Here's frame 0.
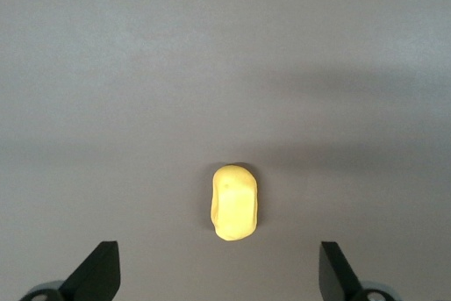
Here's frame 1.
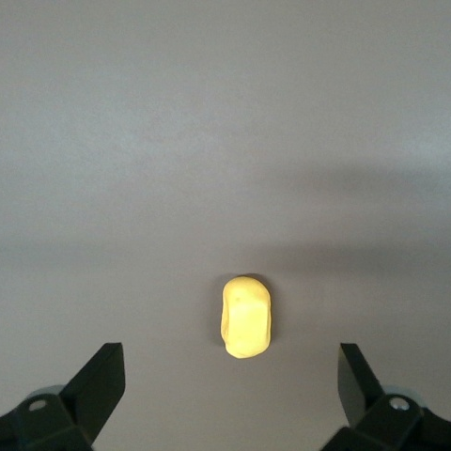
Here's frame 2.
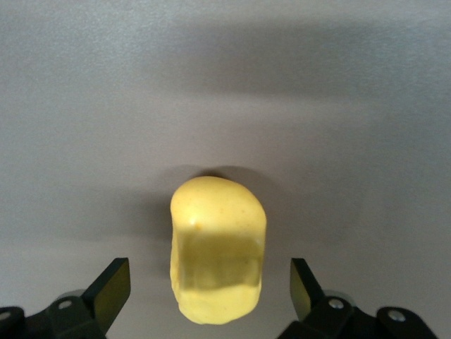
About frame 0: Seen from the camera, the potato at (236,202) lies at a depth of 38.2 cm.
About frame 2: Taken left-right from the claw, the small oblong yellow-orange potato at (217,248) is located 0.6 cm to the right.
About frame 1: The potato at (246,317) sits 38.0 cm from the camera.
